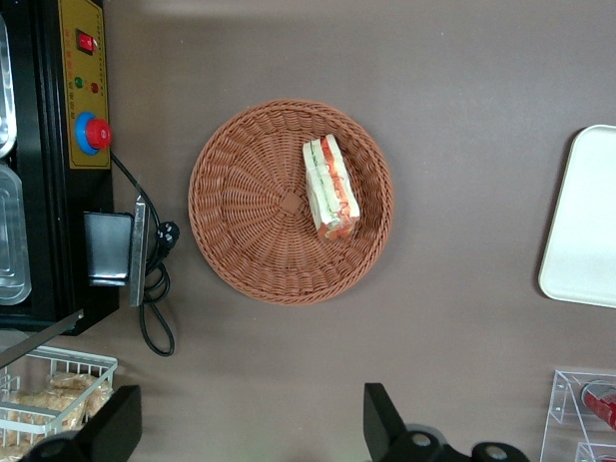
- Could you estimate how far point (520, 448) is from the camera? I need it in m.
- 0.640 m.
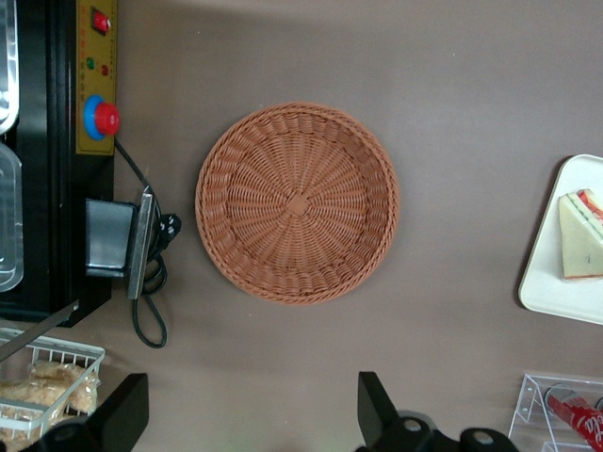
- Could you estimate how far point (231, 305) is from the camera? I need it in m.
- 0.602 m.
